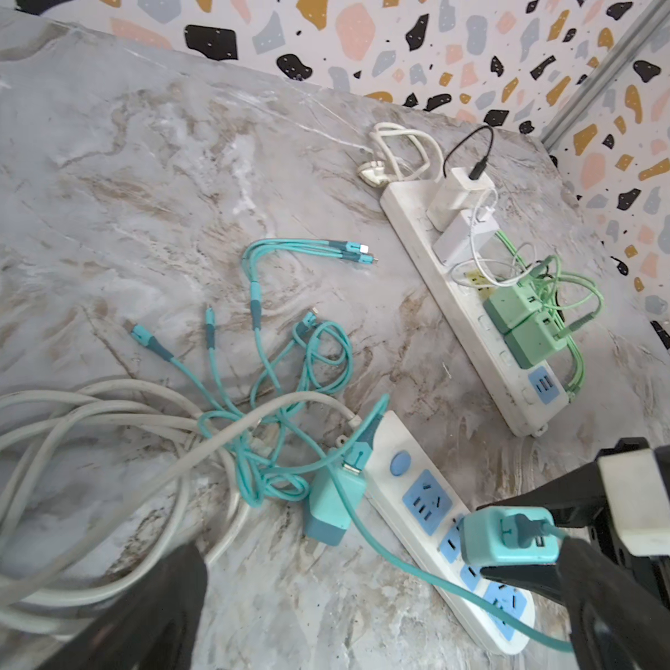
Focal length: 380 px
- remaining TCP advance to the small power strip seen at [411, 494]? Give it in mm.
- It's 144 mm.
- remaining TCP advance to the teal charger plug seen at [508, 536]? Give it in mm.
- It's 69 mm.
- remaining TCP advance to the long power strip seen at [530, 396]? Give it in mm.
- It's 261 mm.
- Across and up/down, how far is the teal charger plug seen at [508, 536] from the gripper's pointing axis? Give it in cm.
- In the end effector's frame, pointing the fingers straight at the teal charger plug seen at [508, 536] calls for a shift of 6.4 cm right and 8.0 cm down.
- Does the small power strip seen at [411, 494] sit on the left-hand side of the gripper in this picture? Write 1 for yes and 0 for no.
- 0
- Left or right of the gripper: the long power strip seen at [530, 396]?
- Right, no doubt.
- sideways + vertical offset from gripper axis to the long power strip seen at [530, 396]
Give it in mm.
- In the tool frame, pointing the fingers straight at the long power strip seen at [530, 396] calls for a shift of 151 mm right and 128 mm down.
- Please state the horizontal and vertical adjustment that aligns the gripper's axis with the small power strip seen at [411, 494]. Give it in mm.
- It's 20 mm right and 132 mm down in the gripper's frame.
